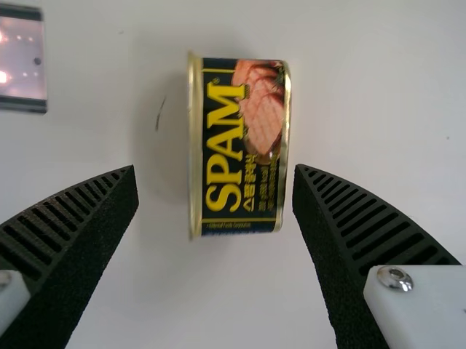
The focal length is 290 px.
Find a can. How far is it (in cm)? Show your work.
Location: (240, 97)
Opposite edges: (239, 59), (239, 233)
Apparent span = 233 - 59 = 174 px
Actual span ~ 8.6 cm
Depth = focal length * actual span / apparent span = 290 * 8.6 / 174 = 14.3 cm
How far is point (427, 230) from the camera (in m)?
0.221
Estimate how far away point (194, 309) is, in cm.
22.0
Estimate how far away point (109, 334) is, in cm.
21.9
